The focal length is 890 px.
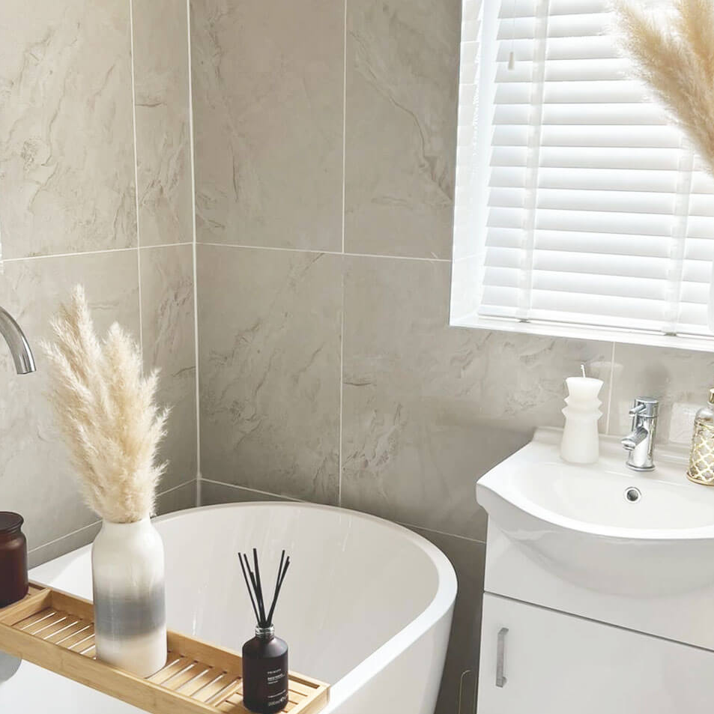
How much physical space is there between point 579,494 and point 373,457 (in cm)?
56

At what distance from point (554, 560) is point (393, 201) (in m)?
0.88

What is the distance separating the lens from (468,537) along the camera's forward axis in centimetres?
206

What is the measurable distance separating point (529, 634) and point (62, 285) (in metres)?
1.18

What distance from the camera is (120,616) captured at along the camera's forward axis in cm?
134

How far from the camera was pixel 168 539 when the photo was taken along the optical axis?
81.0 inches

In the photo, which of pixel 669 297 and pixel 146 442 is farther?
pixel 669 297

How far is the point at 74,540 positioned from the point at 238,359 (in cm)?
59

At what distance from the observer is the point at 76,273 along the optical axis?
193 cm

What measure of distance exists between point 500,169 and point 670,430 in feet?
2.20

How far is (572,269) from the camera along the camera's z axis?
1.96 meters

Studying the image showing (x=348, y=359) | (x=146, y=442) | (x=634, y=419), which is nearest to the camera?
(x=146, y=442)

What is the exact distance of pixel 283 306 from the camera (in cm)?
219

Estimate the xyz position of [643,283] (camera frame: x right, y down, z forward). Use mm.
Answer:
(608, -156, 1909)

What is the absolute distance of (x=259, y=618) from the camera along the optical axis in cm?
125

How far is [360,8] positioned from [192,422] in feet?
3.68

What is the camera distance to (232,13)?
2116 millimetres

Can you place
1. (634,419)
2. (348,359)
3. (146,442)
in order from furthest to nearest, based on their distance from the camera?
(348,359), (634,419), (146,442)

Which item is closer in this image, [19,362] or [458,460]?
[19,362]

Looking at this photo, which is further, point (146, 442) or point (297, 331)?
point (297, 331)

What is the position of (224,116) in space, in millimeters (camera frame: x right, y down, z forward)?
(-329, -597, 2177)

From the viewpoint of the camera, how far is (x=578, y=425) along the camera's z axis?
1.77m

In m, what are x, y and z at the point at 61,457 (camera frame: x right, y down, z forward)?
(-0.66, 0.22, 1.96)
